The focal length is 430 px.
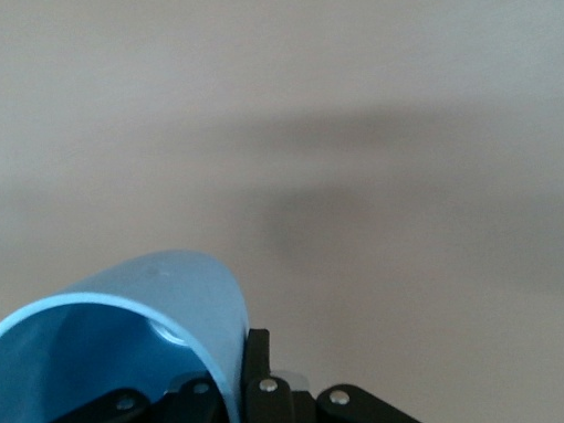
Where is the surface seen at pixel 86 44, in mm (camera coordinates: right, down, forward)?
(-187, -160, 399)

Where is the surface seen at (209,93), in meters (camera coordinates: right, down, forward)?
(-0.063, -0.102, 0.364)

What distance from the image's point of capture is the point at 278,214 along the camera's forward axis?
37.2 centimetres

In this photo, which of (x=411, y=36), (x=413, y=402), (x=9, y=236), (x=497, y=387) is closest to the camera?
(x=411, y=36)

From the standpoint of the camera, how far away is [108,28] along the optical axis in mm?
385

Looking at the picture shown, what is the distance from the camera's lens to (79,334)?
16.7cm

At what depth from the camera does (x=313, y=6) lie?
0.312m

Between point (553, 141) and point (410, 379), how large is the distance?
8.60 inches

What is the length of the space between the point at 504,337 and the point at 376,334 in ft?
0.319

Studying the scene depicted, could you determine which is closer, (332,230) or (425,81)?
(425,81)

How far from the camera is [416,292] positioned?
0.345m

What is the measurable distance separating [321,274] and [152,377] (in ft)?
0.672

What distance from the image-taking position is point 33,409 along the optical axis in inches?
5.70

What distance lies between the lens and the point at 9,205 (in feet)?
1.638

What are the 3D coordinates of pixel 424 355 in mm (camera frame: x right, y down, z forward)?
(117, 118, 358)

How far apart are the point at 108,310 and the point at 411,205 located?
0.230 metres

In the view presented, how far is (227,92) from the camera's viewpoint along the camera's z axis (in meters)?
0.358

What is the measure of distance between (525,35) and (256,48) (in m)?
0.190

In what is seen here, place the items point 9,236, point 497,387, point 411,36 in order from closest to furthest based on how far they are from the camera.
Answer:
point 411,36 → point 497,387 → point 9,236

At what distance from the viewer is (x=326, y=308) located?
38.0 centimetres

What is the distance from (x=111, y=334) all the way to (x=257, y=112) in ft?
0.731

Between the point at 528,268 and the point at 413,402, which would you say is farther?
the point at 413,402

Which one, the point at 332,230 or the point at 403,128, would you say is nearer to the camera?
the point at 403,128
